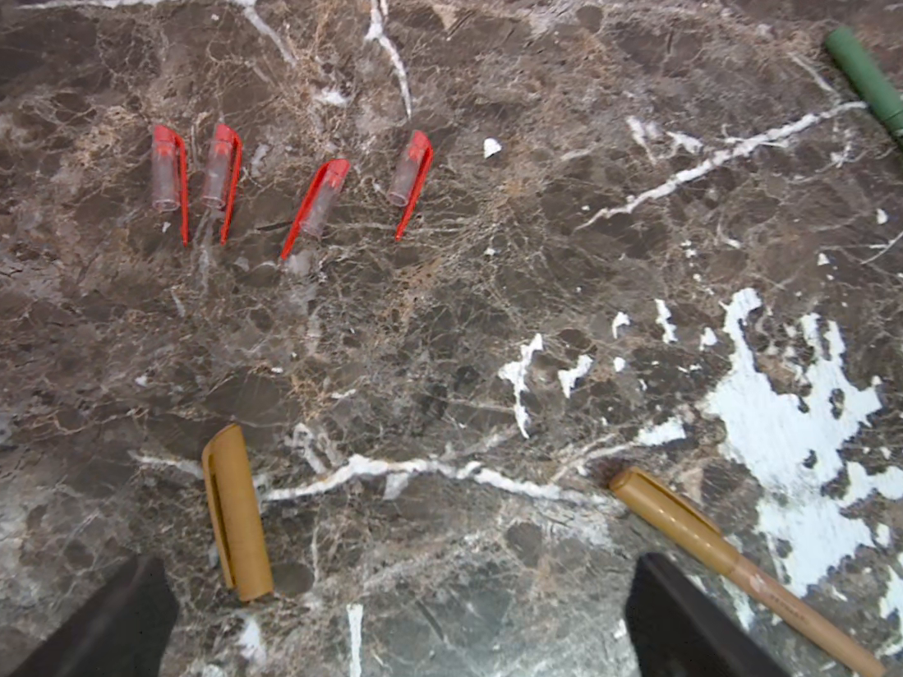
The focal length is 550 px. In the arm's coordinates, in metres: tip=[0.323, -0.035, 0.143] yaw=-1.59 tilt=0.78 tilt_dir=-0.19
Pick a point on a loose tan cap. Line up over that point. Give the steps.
Loose tan cap: at (235, 516)
Where the gripper would land: (330, 511)
Offset right in the picture ≈ -0.036 m
Offset up in the picture ≈ -0.001 m
Picture right, in the arm's axes = (cos(yaw), sin(yaw)) = (cos(-1.59), sin(-1.59)) = (-0.019, -1.000)
Picture up, in the arm's axes = (-sin(yaw), cos(yaw)) = (1.000, -0.019)
Move = offset right × picture right + offset up × picture up = -0.036 × (-0.019, -1.000) + (-0.001) × (1.000, -0.019) = (0.000, 0.036) m
Target = tip + move = (0.323, -0.035) + (0.000, 0.036) = (0.323, 0.001) m
Distance to move = √(0.000² + 0.036²) = 0.036 m
Lined up before moving (within 0.02 m)? 0.036 ≥ 0.02, so no
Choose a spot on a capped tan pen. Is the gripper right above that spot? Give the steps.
Capped tan pen: at (735, 565)
Where the gripper would land: (330, 511)
Offset right in the picture ≈ 0.171 m
Offset up in the picture ≈ -0.023 m
Picture right, in the arm's axes = (cos(yaw), sin(yaw)) = (cos(-1.59), sin(-1.59)) = (-0.019, -1.000)
Picture up, in the arm's axes = (-sin(yaw), cos(yaw)) = (1.000, -0.019)
Move = offset right × picture right + offset up × picture up = 0.171 × (-0.019, -1.000) + (-0.023) × (1.000, -0.019) = (-0.026, -0.171) m
Target = tip + move = (0.323, -0.035) + (-0.026, -0.171) = (0.297, -0.206) m
Distance to move = √((-0.026)² + (-0.171)²) = 0.173 m
Lined up (within 0.02 m)? 0.173 ≥ 0.02, so no
